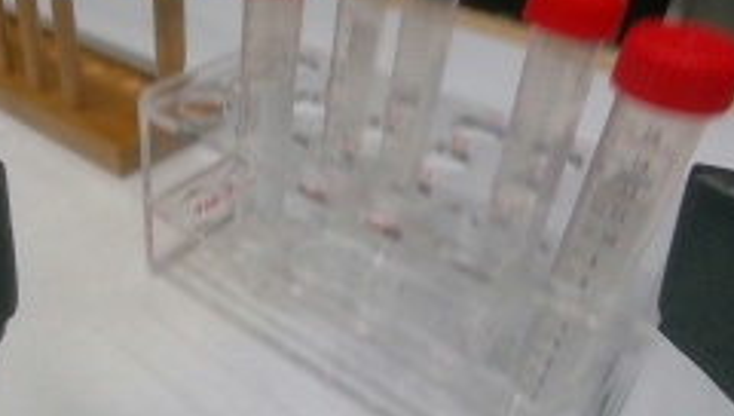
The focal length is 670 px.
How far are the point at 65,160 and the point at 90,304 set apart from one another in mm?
99

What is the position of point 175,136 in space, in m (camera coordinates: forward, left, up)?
(0.206, 0.061, 0.023)

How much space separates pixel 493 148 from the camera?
0.208 m

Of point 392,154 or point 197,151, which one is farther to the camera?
point 197,151

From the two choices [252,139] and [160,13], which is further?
[160,13]

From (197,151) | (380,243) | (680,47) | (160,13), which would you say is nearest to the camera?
(680,47)

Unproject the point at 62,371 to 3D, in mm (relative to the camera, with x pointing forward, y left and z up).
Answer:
(201, 95, -51)

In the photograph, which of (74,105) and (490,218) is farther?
(74,105)

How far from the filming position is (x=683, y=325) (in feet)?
0.290

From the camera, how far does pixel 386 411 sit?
0.688ft

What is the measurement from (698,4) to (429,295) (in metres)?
1.700

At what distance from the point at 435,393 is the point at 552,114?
0.090 m

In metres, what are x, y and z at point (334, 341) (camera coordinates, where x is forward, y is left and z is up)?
(0.217, 0.011, -0.042)

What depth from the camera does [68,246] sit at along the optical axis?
24.8 cm

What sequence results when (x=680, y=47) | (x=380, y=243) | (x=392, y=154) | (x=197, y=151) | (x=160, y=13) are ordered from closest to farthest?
(x=680, y=47) → (x=380, y=243) → (x=392, y=154) → (x=197, y=151) → (x=160, y=13)

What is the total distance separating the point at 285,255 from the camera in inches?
8.22

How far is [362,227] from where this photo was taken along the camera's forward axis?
0.176 meters

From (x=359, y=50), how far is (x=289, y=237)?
0.066 m

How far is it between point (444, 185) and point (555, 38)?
0.050 meters

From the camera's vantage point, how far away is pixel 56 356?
0.205 m

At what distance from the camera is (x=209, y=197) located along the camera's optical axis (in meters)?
0.219

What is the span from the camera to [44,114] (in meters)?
0.299

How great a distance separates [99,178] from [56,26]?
0.071m
